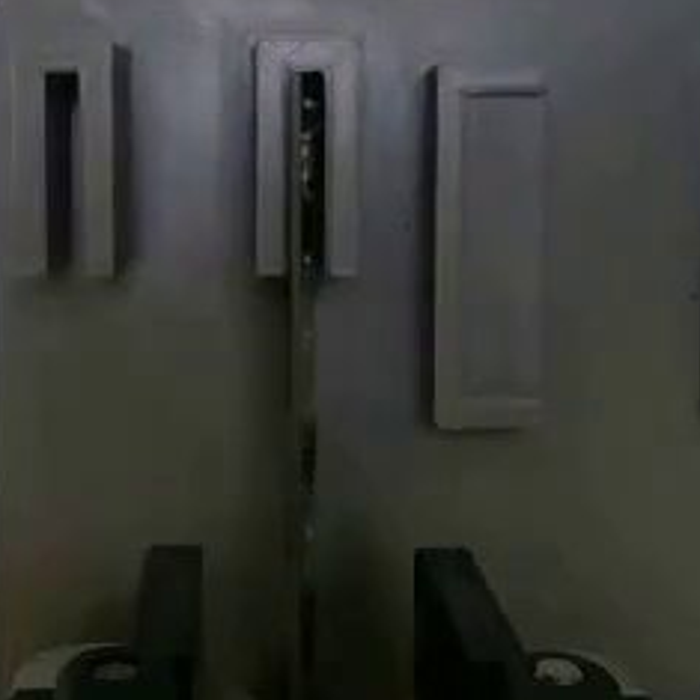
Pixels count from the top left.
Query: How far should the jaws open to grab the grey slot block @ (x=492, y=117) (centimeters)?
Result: 1.8 centimeters
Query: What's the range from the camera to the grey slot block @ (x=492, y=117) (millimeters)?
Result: 186 millimeters
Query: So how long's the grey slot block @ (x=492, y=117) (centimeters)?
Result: 5.6 centimeters
